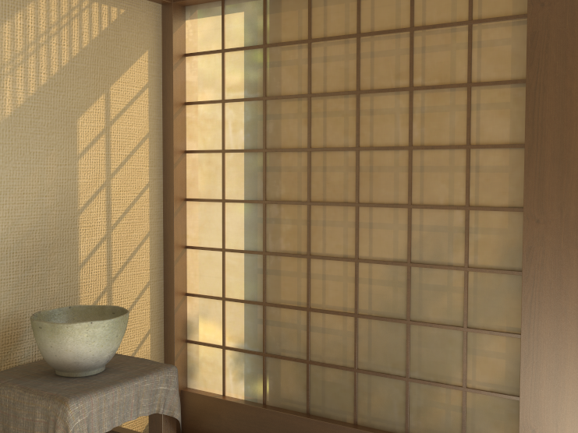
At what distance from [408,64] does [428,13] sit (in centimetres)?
22

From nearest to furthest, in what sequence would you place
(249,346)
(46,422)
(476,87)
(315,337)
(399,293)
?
(46,422) → (476,87) → (399,293) → (315,337) → (249,346)

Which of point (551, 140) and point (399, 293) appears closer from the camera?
point (551, 140)

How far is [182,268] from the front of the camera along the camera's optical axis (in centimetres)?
365

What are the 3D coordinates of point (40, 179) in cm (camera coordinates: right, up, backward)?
(-106, 16, -301)

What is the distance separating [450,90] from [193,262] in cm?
161

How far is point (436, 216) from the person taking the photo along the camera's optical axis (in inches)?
113

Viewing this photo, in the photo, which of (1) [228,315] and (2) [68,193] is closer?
(2) [68,193]

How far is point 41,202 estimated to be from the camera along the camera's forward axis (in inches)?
119

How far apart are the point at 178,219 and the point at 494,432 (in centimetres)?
184

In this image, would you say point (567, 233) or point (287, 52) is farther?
point (287, 52)

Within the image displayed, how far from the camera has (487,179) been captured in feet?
9.00

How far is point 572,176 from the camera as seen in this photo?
2472 mm

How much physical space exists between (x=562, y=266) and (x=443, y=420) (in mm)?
862

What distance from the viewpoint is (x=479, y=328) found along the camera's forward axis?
2.79 meters

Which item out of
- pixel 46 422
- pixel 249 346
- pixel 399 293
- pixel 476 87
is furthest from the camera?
pixel 249 346

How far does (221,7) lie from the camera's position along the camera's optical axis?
3448 millimetres

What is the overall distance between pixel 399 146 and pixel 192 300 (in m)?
1.42

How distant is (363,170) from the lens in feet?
10.0

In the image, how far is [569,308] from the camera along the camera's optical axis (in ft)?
8.20

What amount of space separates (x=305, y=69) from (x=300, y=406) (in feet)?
5.23

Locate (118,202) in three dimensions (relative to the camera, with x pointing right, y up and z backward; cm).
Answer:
(-82, 7, -337)

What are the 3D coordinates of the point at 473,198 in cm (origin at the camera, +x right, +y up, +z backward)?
(75, 7, -278)
